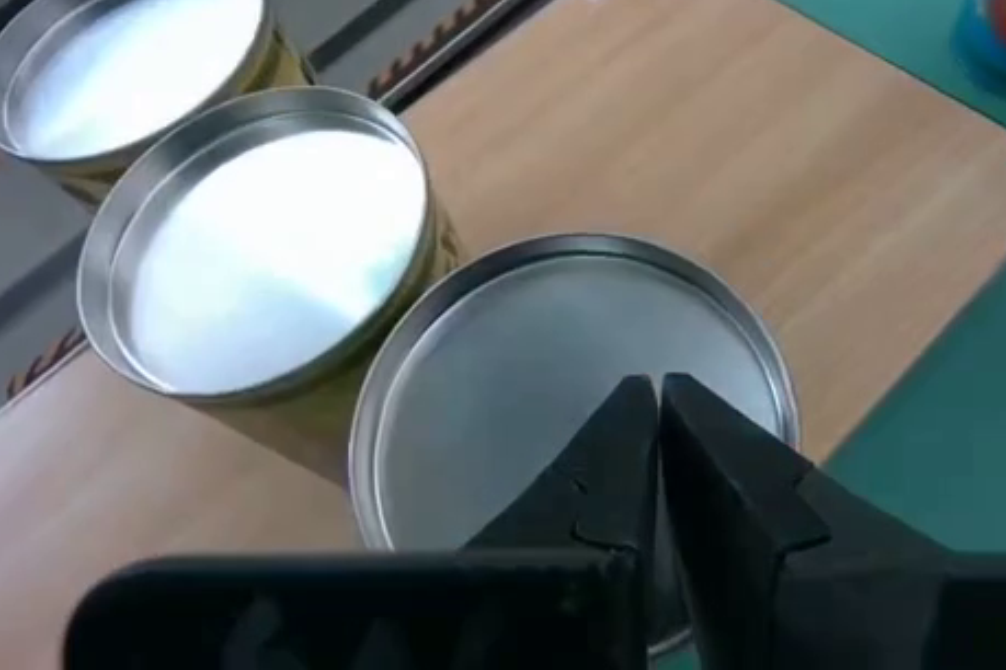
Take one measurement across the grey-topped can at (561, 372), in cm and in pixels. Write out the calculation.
Actual size ≈ 6.8 cm
Edges: (351, 435), (754, 315)
Apparent size = √((754 - 351)² + (435 - 315)²) = 420 px
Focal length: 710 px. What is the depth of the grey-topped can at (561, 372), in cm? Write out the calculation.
Depth = focal length × actual size / apparent size = 710 × 6.8 / 420 = 11.5 cm
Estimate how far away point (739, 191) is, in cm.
23.7
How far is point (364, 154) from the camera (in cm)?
13.9
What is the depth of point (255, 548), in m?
0.201
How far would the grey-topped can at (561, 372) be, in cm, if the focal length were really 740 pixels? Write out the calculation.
Depth = focal length × actual size / apparent size = 740 × 6.8 / 420 = 12.0 cm
